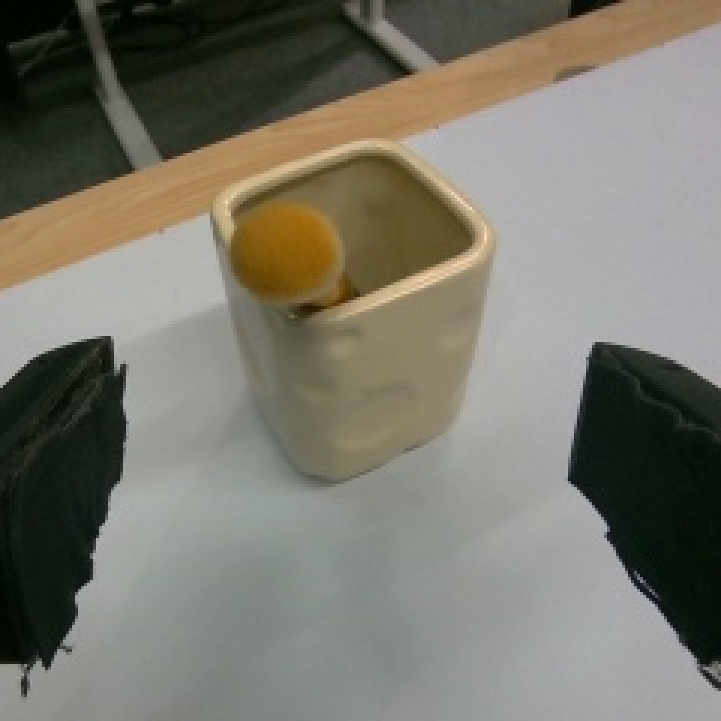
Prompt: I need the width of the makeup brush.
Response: 2.7 centimetres

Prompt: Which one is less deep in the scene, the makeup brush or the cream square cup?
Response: the makeup brush

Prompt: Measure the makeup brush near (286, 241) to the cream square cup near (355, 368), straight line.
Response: 7.0 centimetres

